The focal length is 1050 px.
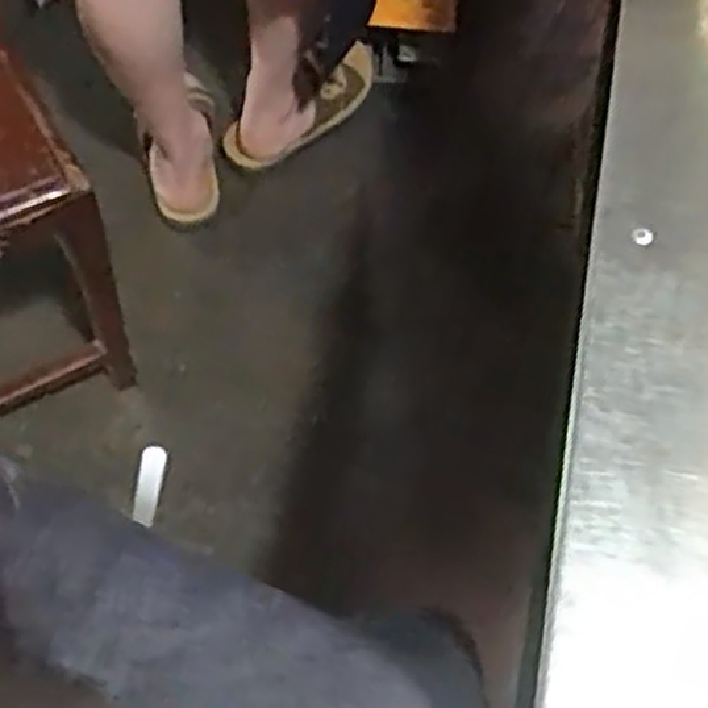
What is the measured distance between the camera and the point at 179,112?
1226 mm

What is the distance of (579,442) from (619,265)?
10.0 centimetres

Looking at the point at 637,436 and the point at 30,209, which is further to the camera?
the point at 30,209

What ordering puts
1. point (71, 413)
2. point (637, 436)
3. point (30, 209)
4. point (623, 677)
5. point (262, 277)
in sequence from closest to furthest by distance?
point (623, 677) → point (637, 436) → point (30, 209) → point (71, 413) → point (262, 277)

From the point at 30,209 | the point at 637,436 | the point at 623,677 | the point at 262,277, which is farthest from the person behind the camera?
the point at 262,277

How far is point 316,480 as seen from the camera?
4.153 feet

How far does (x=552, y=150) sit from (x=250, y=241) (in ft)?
1.44

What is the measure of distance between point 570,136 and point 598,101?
8.5 cm

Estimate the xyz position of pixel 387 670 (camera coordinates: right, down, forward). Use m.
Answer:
(0.013, 0.127, 0.430)

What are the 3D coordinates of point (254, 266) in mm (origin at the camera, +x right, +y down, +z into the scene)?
(-135, -119, 1409)

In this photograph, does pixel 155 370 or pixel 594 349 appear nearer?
pixel 594 349

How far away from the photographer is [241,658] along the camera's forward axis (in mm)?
428

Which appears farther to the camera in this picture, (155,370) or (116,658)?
(155,370)

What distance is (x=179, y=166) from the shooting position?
1293 mm

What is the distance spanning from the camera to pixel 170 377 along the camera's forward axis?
1.32 meters

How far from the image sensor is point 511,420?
1.31 m

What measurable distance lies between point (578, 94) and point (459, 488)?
59.8 centimetres

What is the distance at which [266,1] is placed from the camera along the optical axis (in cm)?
123.9

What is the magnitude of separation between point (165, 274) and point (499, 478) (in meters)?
0.51

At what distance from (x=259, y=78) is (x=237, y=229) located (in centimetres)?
21.1

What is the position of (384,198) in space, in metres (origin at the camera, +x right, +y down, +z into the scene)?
(0.043, -0.220, 1.469)

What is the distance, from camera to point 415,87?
1.52 meters

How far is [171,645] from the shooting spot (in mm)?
430
